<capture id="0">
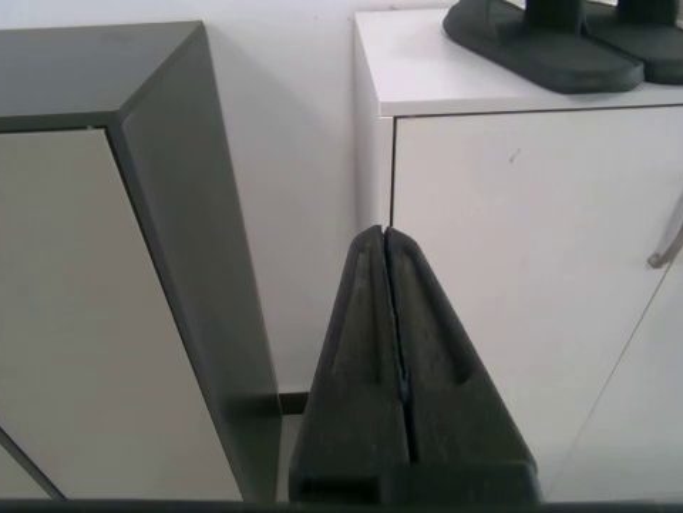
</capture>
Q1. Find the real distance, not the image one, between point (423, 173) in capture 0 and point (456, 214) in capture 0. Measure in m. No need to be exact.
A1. 0.03 m.

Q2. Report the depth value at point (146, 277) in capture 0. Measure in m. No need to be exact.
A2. 0.22 m.

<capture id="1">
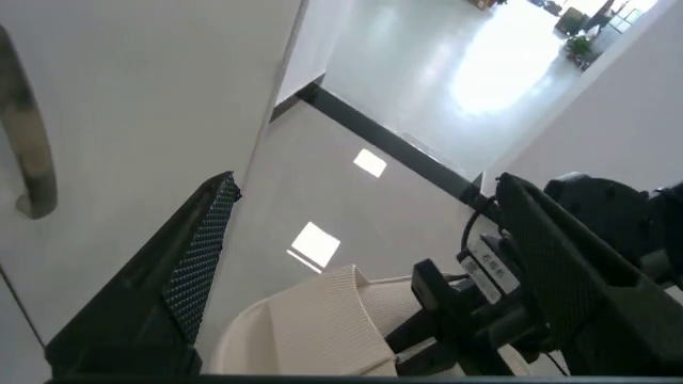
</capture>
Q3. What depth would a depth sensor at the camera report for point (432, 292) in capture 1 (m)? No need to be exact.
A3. 0.29 m.

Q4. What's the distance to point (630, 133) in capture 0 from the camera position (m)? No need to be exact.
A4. 0.18 m.

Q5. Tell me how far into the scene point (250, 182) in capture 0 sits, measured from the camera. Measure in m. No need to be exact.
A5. 0.37 m.

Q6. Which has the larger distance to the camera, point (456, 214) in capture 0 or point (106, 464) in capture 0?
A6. Point (106, 464) in capture 0.

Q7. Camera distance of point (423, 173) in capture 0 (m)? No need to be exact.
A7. 0.19 m.

